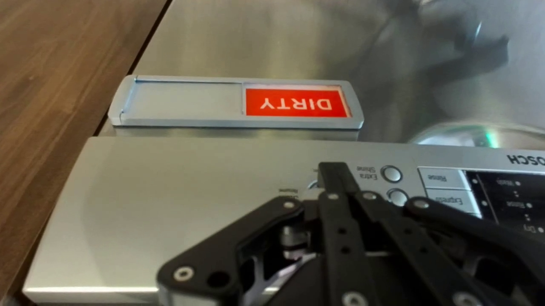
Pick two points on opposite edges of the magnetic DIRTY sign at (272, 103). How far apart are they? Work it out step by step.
True size ≈ 18.0 cm
Endpoints: (112, 100), (360, 105)
Apparent size = √((360 - 112)² + (105 - 100)²) = 248 px
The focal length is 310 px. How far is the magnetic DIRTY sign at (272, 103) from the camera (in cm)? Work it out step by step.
Depth = focal length × true size / apparent size = 310 × 18.0 / 248 = 22.5 cm
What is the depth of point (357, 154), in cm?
19.7
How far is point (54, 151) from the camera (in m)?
0.214
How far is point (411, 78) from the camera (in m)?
0.294
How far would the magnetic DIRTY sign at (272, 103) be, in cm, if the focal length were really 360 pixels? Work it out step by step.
Depth = focal length × true size / apparent size = 360 × 18.0 / 248 = 26.1 cm
